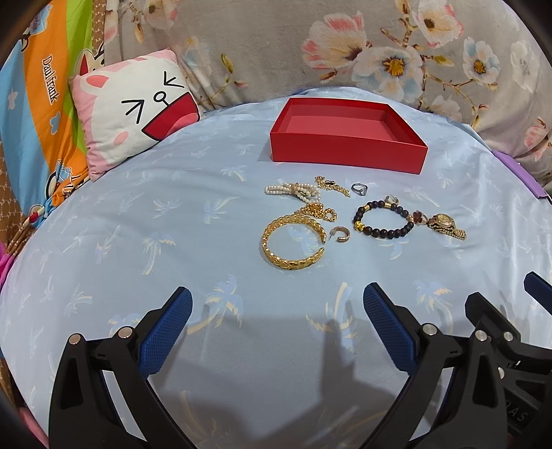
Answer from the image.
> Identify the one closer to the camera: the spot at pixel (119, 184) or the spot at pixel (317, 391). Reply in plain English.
That would be the spot at pixel (317, 391).
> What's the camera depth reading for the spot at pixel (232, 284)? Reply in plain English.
The spot at pixel (232, 284) sits about 16.1 cm away.
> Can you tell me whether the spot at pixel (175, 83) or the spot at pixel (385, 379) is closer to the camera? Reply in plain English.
It looks like the spot at pixel (385, 379) is nearer.
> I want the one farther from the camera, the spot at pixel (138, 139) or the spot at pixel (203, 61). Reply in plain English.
The spot at pixel (203, 61), it's more distant.
